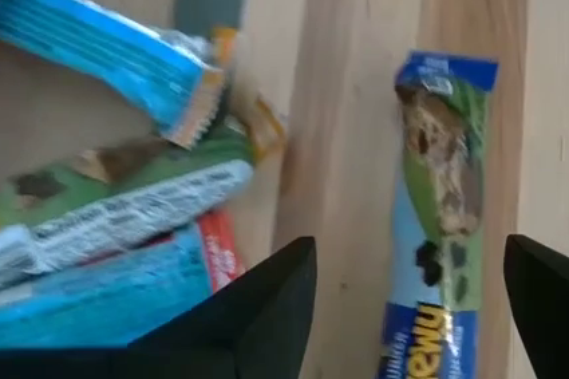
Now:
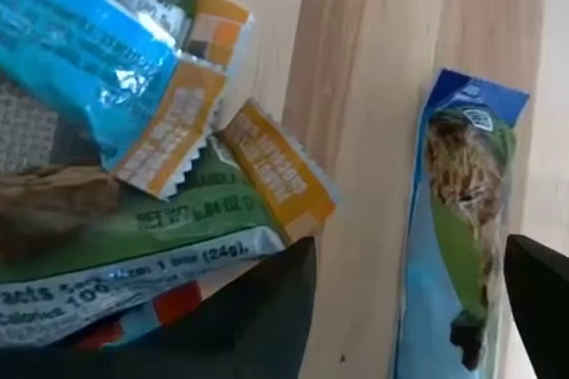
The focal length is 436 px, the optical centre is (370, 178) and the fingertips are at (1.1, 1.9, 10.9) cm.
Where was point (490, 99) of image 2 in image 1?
[457, 69]
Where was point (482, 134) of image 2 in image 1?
[437, 96]
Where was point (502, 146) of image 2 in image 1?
[463, 104]
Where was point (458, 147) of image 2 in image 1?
[414, 107]
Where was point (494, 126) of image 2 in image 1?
[455, 89]
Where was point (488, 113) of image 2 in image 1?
[449, 79]
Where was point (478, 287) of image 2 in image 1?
[435, 217]
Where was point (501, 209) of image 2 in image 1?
[458, 154]
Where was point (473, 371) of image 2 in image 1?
[432, 287]
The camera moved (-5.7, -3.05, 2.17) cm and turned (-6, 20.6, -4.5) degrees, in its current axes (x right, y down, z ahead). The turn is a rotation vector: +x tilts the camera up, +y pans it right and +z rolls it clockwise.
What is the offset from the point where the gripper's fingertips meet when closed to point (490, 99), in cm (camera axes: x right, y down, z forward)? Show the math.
Same point in image 1: (457, 69)
Lens distortion: small
Corrected for the turn = (457, 69) rotated by (6, -20.6, 4.5) degrees = (309, 21)
Shift in x = 309 - 490 = -181 px
Pixels from centre = 309 - 370 = -61 px
Depth = (focal length · move right - pixels from centre · move ahead) / shift = (436 · (-5.7) - (-61) · 2.17) / (-181) = (-2485.2 - (-132.37)) / (-181) = -2352.83 / (-181) = 13.0 cm
Right of the camera = (x - centre x) · depth / focal length = (490 - 370) · 13.0 / 436 = 3.6 cm
Down from the camera = (y - centre y) · depth / focal length = (99 - 178) · 13.0 / 436 = -2.4 cm
From the fingertips = (right, down, depth) - fingertips = (3.6, -2.4, 13.0) - (1.1, 1.9, 10.9) = (2.5, -4.3, 2.1) cm
Would the fingertips close on that exact spot? no
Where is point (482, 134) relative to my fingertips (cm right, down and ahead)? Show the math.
Same point in image 1: (437, 96)
Lens distortion: small
Corrected for the turn = (437, 96) rotated by (6, -20.6, 4.5) degrees = (287, 46)
Shift in x = 287 - 482 = -195 px
Pixels from centre = 287 - 370 = -83 px
Depth = (focal length · move right - pixels from centre · move ahead) / shift = (436 · (-5.7) - (-83) · 2.17) / (-195) = (-2485.2 - (-180.11)) / (-195) = -2305.09 / (-195) = 11.8 cm
Right of the camera = (x - centre x) · depth / focal length = (482 - 370) · 11.8 / 436 = 3.0 cm
Down from the camera = (y - centre y) · depth / focal length = (134 - 178) · 11.8 / 436 = -1.2 cm
From the fingertips = (right, down, depth) - fingertips = (3.0, -1.2, 11.8) - (1.1, 1.9, 10.9) = (1.9, -3.1, 0.9) cm
Would the fingertips close on that exact spot? no
